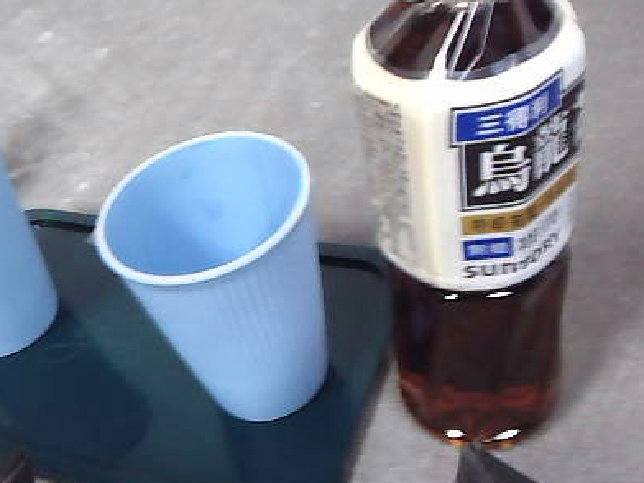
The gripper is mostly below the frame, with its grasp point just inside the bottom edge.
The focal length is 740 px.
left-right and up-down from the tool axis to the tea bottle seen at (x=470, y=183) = 60 mm to the right, 28 mm up
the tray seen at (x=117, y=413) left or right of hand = left
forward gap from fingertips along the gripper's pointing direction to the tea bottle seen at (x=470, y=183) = 93 mm
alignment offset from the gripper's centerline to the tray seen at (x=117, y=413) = 61 mm to the left, 108 mm down
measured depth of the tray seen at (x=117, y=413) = 352 mm
